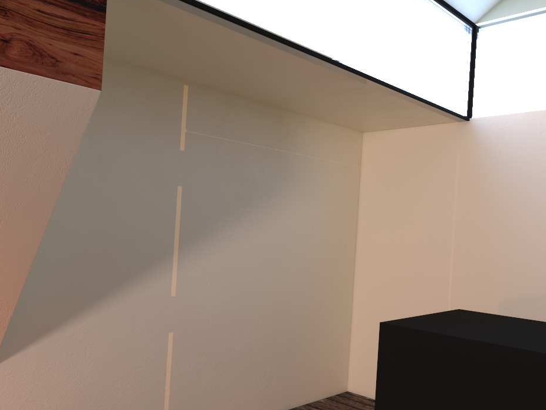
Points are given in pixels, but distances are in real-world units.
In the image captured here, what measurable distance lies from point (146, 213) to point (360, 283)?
181cm

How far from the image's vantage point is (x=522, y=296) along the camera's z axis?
297 cm

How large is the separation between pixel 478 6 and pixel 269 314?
2270 millimetres

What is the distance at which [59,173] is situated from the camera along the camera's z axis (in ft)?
5.48

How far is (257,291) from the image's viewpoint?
312 centimetres

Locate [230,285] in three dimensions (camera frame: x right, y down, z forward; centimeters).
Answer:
(-24, 46, 297)

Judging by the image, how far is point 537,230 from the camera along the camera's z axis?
2944 millimetres

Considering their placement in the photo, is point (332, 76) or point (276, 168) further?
point (276, 168)

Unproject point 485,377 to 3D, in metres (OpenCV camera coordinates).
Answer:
(0.83, 0.67, 2.00)

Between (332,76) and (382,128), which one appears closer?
(332,76)

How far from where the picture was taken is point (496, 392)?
1968 mm

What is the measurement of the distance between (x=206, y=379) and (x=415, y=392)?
1200mm

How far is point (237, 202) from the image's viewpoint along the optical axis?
118 inches

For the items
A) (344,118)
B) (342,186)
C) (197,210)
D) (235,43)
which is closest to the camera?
(235,43)

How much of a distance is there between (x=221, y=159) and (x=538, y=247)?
6.09 feet

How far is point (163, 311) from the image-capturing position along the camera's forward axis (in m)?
2.66

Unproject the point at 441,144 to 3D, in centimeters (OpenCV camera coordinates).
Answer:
(110, -39, 342)

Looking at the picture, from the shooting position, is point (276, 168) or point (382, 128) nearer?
point (276, 168)

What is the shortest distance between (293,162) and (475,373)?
1741 mm

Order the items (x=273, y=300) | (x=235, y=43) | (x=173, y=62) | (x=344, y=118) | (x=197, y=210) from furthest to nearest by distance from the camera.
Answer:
(x=344, y=118), (x=273, y=300), (x=197, y=210), (x=173, y=62), (x=235, y=43)

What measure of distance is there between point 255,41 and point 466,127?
1.75 m

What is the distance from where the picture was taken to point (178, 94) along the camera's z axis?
273cm

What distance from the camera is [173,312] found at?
2.70m
